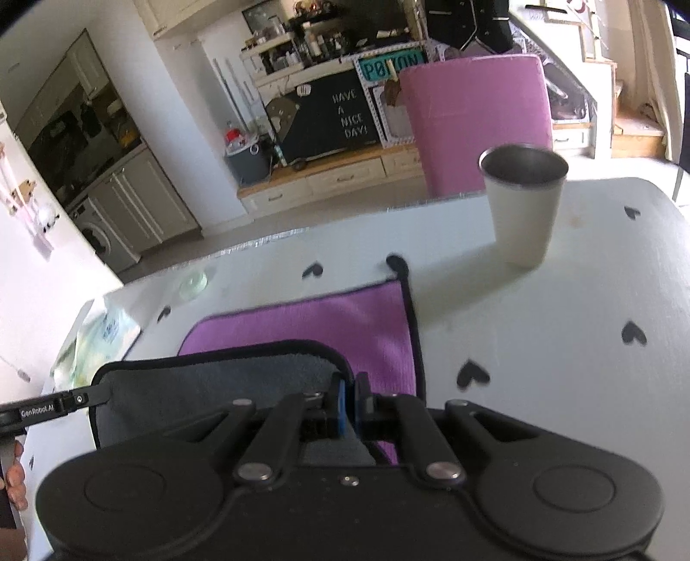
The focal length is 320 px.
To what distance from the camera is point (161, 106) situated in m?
1.472

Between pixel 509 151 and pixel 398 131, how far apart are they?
1605 millimetres

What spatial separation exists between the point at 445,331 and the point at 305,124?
5.983ft

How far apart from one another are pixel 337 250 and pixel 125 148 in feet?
7.587

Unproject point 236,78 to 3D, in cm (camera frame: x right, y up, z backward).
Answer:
(-82.1, 156.9, -178.1)

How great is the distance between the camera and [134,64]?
1.208m

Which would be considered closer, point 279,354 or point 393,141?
point 279,354

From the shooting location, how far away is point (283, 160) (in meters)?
1.963

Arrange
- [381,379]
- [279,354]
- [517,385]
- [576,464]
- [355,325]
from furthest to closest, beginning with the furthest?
[355,325], [381,379], [517,385], [279,354], [576,464]

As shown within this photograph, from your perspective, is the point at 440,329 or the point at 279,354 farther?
the point at 440,329

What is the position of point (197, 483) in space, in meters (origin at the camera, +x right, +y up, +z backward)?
(-0.030, -0.036, -0.049)

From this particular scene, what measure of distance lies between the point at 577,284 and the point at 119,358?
23.57 inches

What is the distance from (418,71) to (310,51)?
26.50 inches

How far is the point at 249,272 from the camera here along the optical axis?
1.406ft

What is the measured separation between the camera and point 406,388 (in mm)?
245

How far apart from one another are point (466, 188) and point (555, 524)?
1.748 metres

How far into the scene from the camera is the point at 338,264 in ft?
1.238

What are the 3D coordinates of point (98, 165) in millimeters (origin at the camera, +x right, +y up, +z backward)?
(-2300, 1212, -2047)

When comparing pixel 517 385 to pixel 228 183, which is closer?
pixel 517 385

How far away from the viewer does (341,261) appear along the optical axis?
0.379 m

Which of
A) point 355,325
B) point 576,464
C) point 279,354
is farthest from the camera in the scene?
point 355,325

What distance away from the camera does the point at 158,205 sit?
206.5cm

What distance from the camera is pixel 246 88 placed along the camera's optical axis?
1.847m
